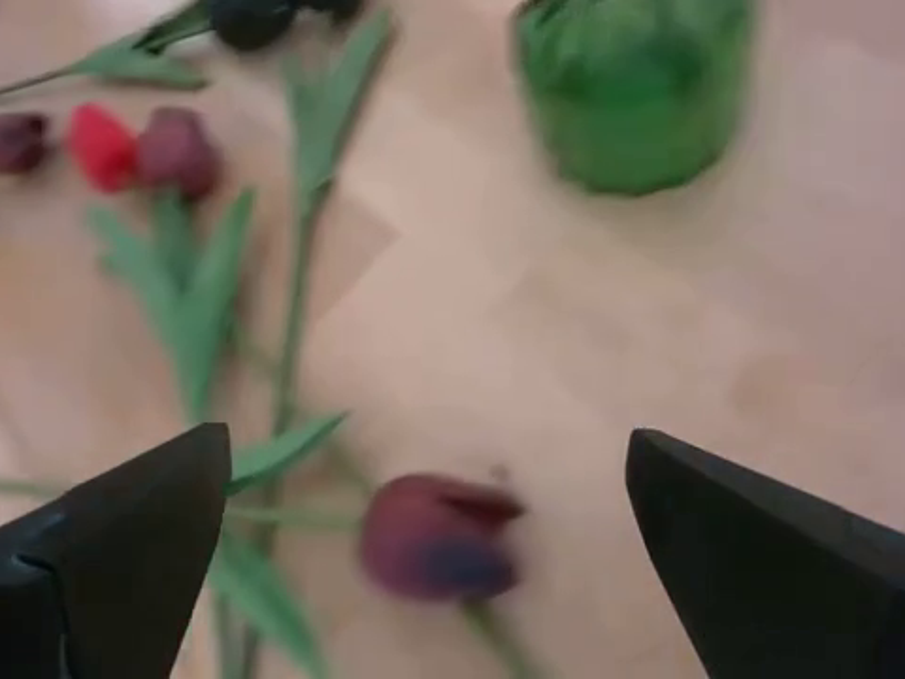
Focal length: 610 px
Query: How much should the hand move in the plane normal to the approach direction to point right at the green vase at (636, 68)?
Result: 0.058 m to the right; 0.067 m up
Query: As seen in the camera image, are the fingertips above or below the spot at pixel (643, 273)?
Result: below
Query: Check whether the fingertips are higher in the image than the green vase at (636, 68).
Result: no
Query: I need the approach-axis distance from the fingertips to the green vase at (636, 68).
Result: 0.079 m
